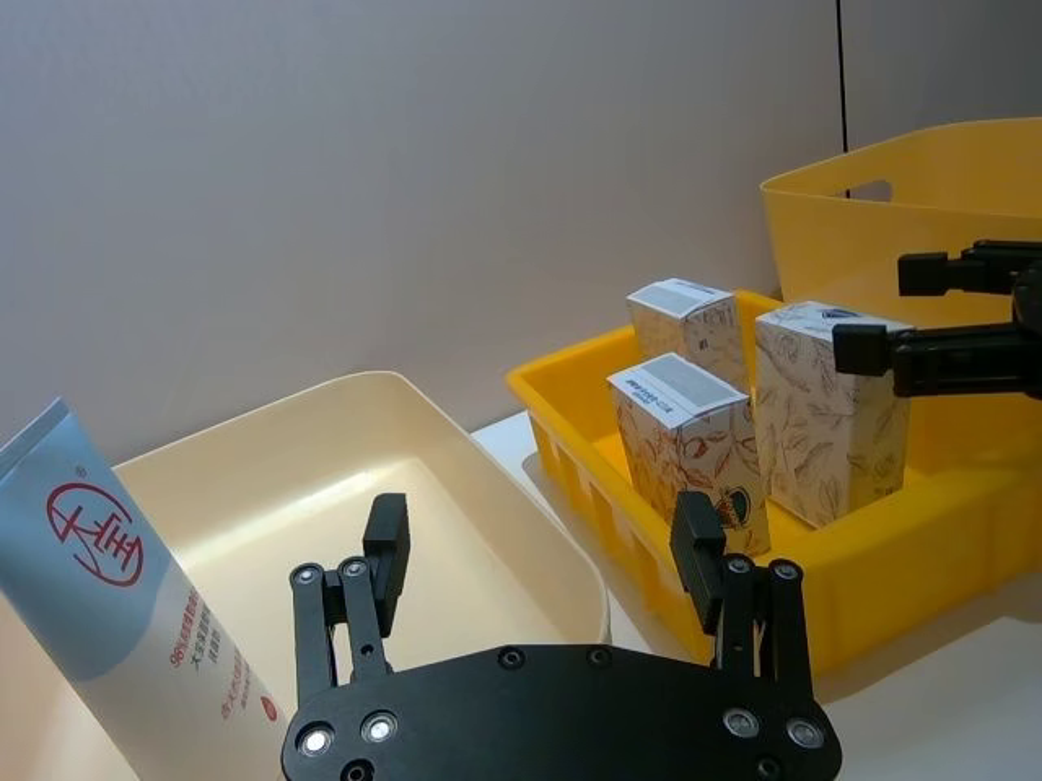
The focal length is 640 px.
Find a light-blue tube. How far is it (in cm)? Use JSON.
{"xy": [113, 586], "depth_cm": 19.4}
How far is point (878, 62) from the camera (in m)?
0.551
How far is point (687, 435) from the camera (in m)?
0.246
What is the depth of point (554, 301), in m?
0.508
